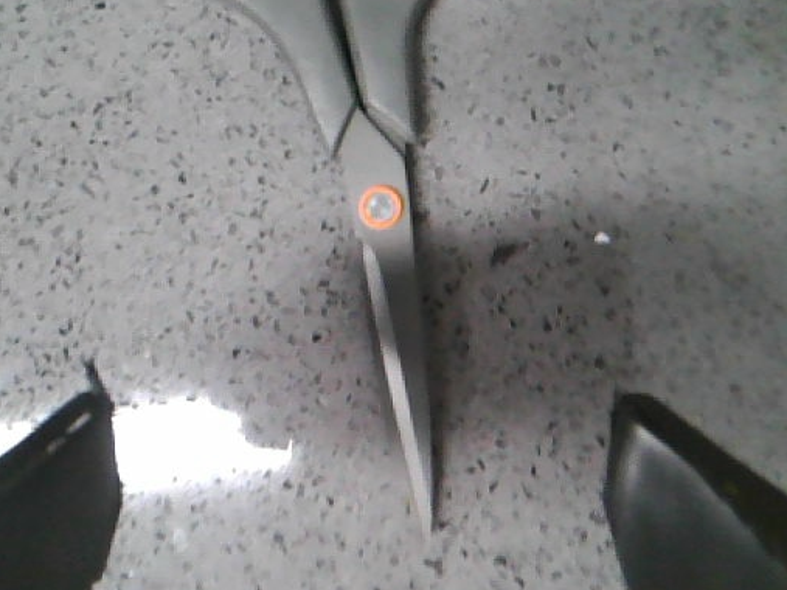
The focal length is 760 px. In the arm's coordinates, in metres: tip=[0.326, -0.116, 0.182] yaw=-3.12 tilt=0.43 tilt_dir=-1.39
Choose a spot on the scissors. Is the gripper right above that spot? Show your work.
Scissors: pixel (342, 22)
Spot straight below the gripper: (396, 388)
Gap right in the image ≈ -0.010 m
Gap up in the image ≈ 0.090 m
Image right, in the arm's axes = (cos(yaw), sin(yaw)) = (cos(-3.12), sin(-3.12)) = (-1.000, -0.022)
Image up, in the arm's axes = (-sin(yaw), cos(yaw)) = (0.022, -1.000)
Move = gap right × image right + gap up × image up = -0.010 × (-1.000, -0.022) + 0.090 × (0.022, -1.000) = (0.012, -0.090) m
Target = tip + move = (0.326, -0.116) + (0.012, -0.090) = (0.338, -0.206) m
Distance to move = √(0.012² + (-0.090)²) = 0.091 m
Lined up (within 0.02 m)? 0.091 ≥ 0.02, so no
